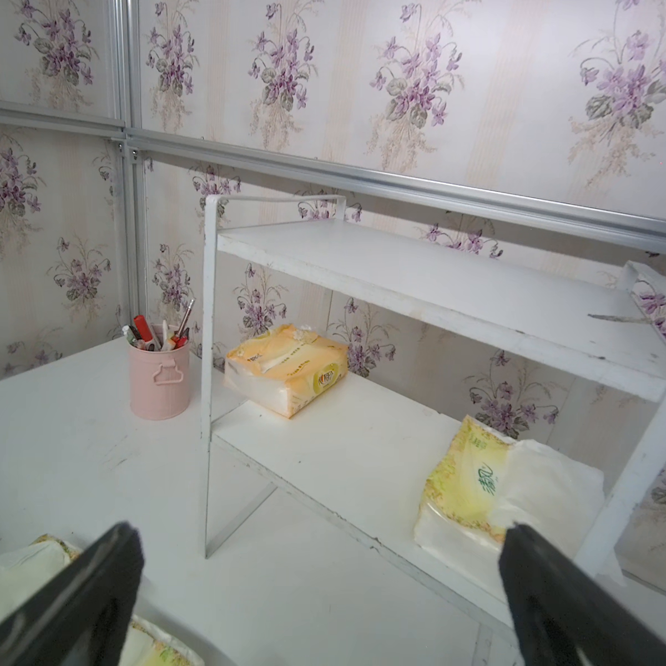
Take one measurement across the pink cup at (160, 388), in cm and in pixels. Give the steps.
Physical size ≈ 10.8 cm
Opposite edges: (160, 352), (161, 419)
Size in pixels = sqrt((161 - 160)^2 + (419 - 352)^2) = 67 px
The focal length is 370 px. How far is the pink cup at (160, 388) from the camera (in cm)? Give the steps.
Distance = focal length * physical size / size in pixels = 370 * 10.8 / 67 = 59.6 cm
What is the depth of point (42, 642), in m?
0.06
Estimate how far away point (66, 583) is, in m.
0.07
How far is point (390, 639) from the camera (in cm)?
37.1
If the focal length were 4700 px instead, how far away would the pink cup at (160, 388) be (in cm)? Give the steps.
Distance = focal length * physical size / size in pixels = 4700 * 10.8 / 67 = 757.6 cm
